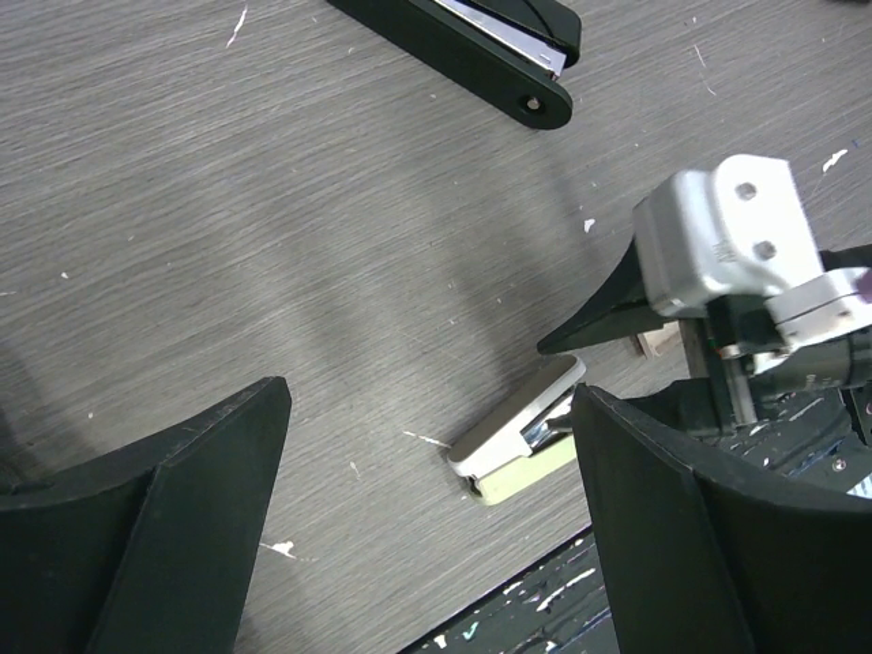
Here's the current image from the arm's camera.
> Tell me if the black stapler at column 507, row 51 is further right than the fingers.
yes
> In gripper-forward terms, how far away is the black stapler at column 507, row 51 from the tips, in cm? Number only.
24.2
